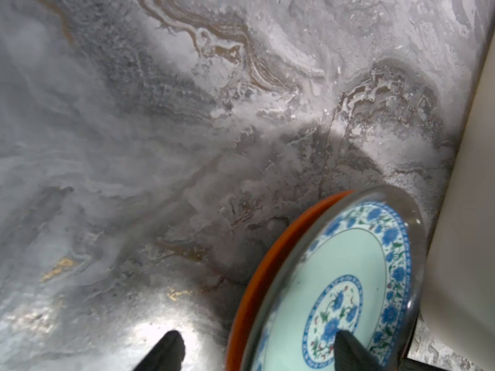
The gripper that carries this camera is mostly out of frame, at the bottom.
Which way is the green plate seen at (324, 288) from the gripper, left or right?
Right.
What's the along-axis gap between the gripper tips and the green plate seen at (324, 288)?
4.6 centimetres.
